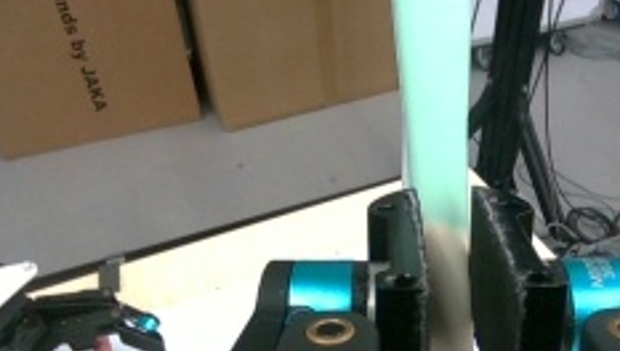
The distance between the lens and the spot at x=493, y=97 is 1.30 m.
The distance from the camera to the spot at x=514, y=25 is 1.17 m.
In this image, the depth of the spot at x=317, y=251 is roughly 0.64 m.
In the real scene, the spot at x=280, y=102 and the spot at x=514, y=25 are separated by 0.93 m, point to point.
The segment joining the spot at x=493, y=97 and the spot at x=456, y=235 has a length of 1.26 m.
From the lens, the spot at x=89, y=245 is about 1.58 m away.
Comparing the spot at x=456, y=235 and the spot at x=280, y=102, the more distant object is the spot at x=280, y=102.
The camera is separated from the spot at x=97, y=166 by 1.87 m.
